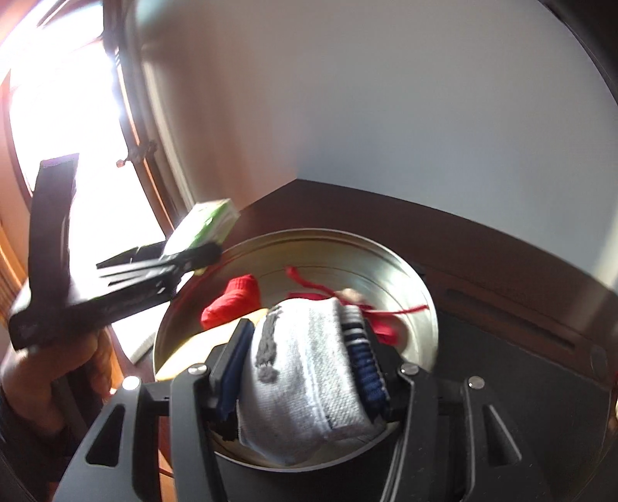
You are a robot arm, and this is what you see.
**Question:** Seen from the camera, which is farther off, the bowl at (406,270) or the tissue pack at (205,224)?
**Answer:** the bowl

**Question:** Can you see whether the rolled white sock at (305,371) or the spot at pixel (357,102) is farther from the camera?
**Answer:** the spot at pixel (357,102)

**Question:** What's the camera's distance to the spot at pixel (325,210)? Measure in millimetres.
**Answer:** ~477 mm

